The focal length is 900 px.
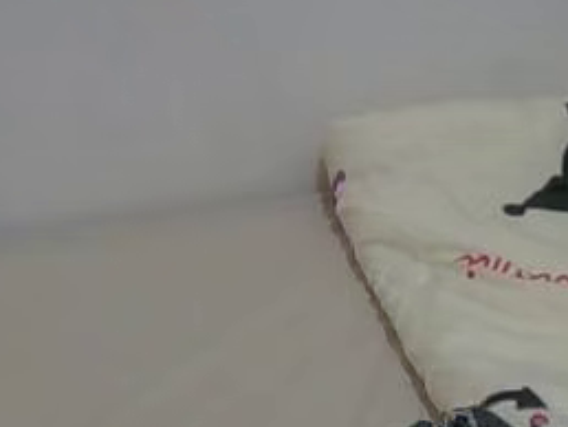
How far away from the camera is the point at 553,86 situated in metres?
0.91

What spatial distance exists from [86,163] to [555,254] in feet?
1.40

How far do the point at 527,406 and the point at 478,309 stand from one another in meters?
0.12

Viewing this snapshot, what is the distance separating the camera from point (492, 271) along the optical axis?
70.2 centimetres

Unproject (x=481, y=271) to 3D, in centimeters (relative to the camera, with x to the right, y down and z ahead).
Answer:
(15.7, 4.6, 70.4)

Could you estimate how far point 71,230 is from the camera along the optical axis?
0.85 m

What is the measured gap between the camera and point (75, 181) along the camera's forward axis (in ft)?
2.81

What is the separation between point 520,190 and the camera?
794 millimetres

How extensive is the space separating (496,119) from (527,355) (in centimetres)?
31.6

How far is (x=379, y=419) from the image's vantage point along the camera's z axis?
24.91 inches

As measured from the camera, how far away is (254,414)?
64.3 centimetres

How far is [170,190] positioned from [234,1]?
7.30 inches

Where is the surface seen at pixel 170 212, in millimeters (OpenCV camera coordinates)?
(-105, 0, 872)

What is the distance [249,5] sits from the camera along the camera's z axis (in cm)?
82.6

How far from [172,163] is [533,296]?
36.9 cm

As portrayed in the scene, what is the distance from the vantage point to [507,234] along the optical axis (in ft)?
2.44

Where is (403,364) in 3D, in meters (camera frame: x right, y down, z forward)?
(0.093, 0.117, 0.683)
